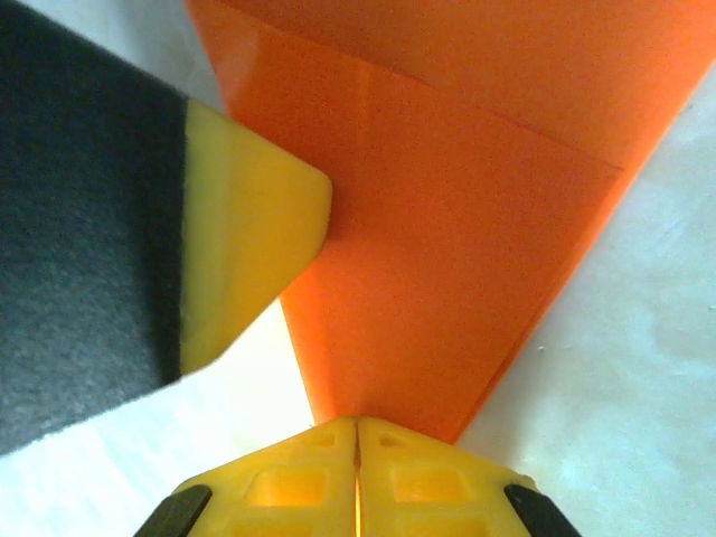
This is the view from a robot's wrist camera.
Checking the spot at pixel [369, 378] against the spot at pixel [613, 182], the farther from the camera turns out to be the spot at pixel [369, 378].
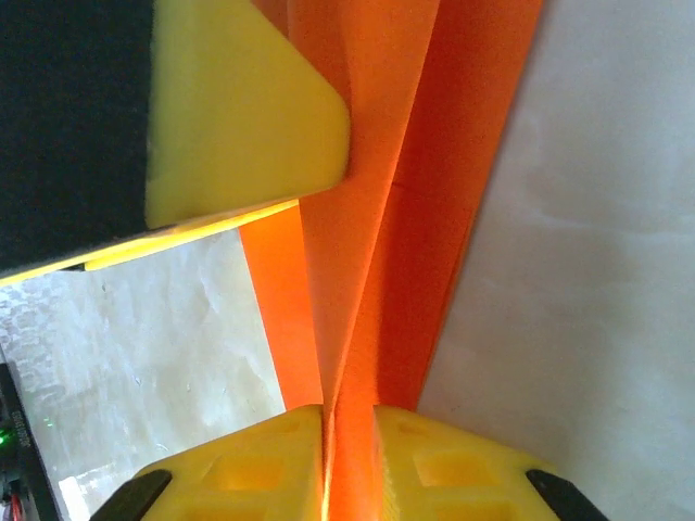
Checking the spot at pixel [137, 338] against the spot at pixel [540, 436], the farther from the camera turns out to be the spot at pixel [137, 338].
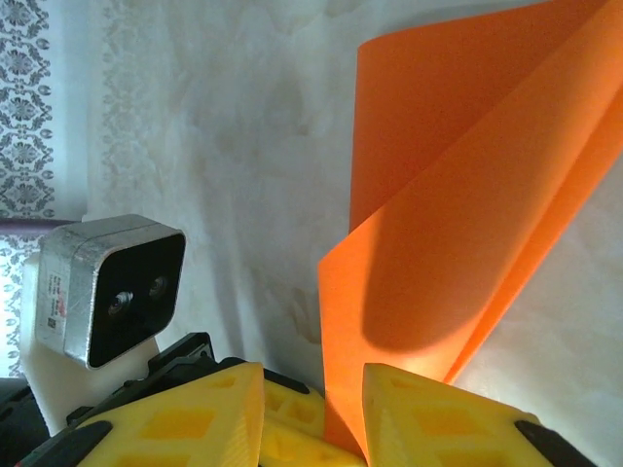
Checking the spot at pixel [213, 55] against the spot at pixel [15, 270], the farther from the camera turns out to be the spot at pixel [15, 270].
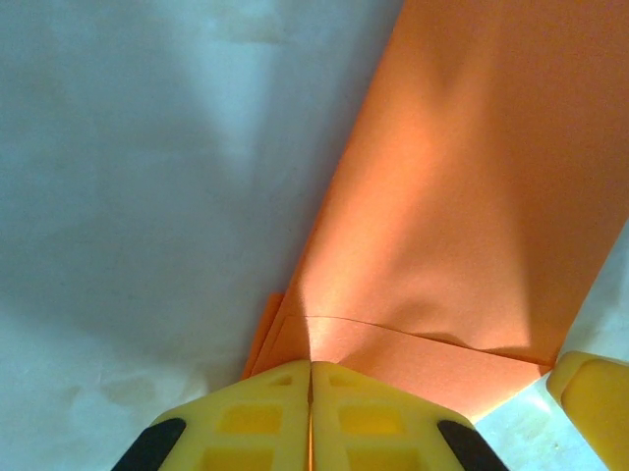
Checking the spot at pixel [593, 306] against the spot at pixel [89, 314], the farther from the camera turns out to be the spot at pixel [593, 306].
